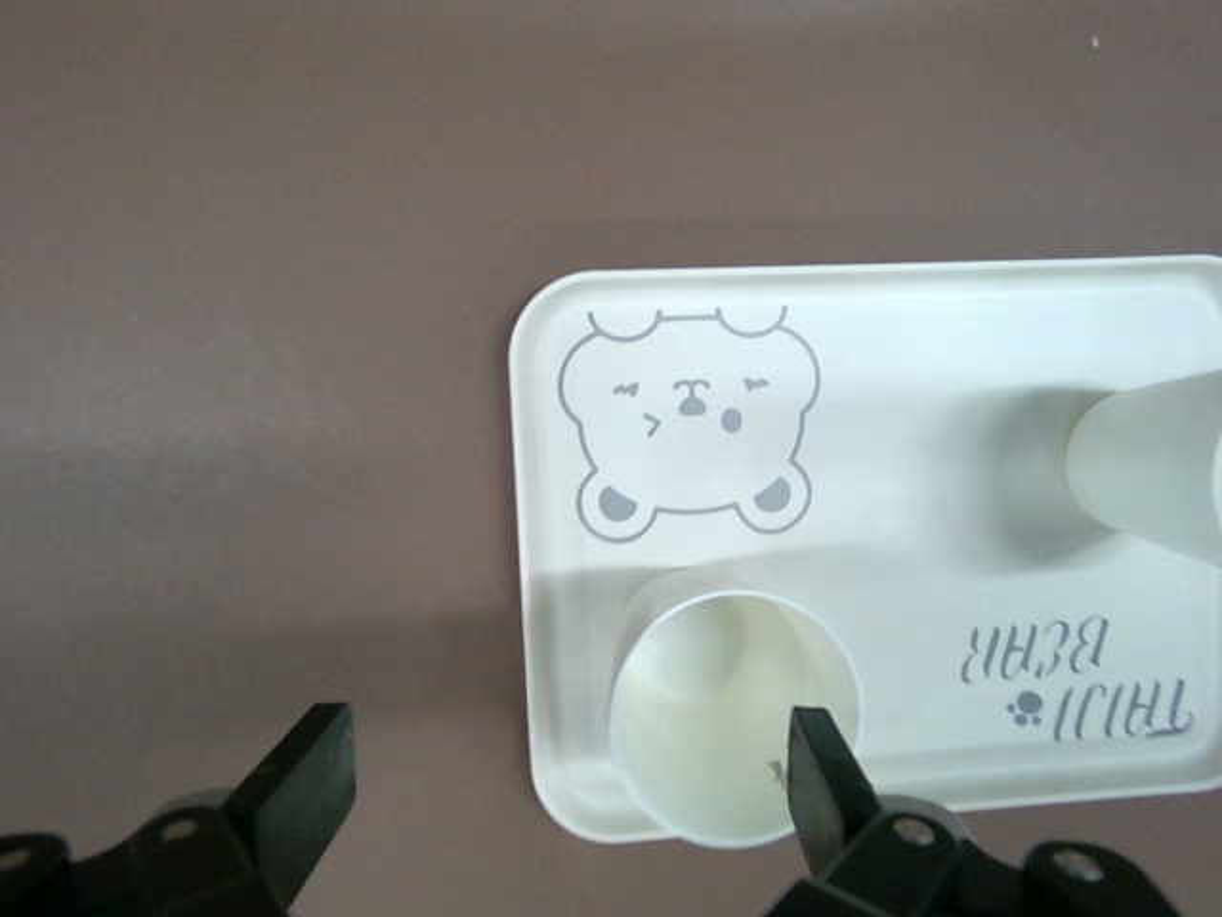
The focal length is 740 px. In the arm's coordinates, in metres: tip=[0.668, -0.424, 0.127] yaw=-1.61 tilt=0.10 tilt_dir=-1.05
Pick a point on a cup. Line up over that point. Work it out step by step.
Cup: at (718, 654)
Spot straight below the gripper: (564, 614)
Gap right in the picture ≈ 0.061 m
Gap up in the picture ≈ -0.020 m
Picture right, in the arm's axes = (cos(yaw), sin(yaw)) = (cos(-1.61), sin(-1.61)) = (-0.039, -0.999)
Picture up, in the arm's axes = (-sin(yaw), cos(yaw)) = (0.999, -0.039)
Move = gap right * picture right + gap up * picture up = 0.061 * (-0.039, -0.999) + (-0.020) * (0.999, -0.039) = (-0.022, -0.060) m
New position = tip + move = (0.668, -0.424) + (-0.022, -0.060) = (0.646, -0.484) m
Distance to move = sqrt((-0.022)^2 + (-0.060)^2) = 0.064 m
Lined up to begin with (within 0.02 m)? 0.064 >= 0.02, so no
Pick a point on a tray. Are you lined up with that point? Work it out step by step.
Tray: at (863, 463)
Spot straight below the gripper: (564, 614)
Gap right in the picture ≈ 0.122 m
Gap up in the picture ≈ 0.056 m
Picture right, in the arm's axes = (cos(yaw), sin(yaw)) = (cos(-1.61), sin(-1.61)) = (-0.039, -0.999)
Picture up, in the arm's axes = (-sin(yaw), cos(yaw)) = (0.999, -0.039)
Move = gap right * picture right + gap up * picture up = 0.122 * (-0.039, -0.999) + 0.056 * (0.999, -0.039) = (0.051, -0.124) m
New position = tip + move = (0.668, -0.424) + (0.051, -0.124) = (0.719, -0.548) m
Distance to move = sqrt(0.051^2 + (-0.124)^2) = 0.134 m
Lined up (within 0.02 m)? 0.134 >= 0.02, so no
